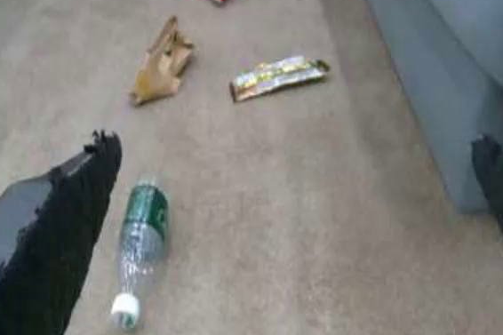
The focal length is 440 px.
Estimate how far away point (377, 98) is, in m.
0.857
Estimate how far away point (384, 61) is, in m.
0.945
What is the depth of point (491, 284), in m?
0.569
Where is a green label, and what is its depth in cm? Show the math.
Pixel: (148, 204)
Opposite edges: (129, 199), (167, 217)
Apparent size = sqrt((167 - 129)**2 + (217 - 199)**2) = 42 px
True size ~ 5.6 cm
Depth = focal length * true size / apparent size = 440 * 5.6 / 42 = 58.7 cm
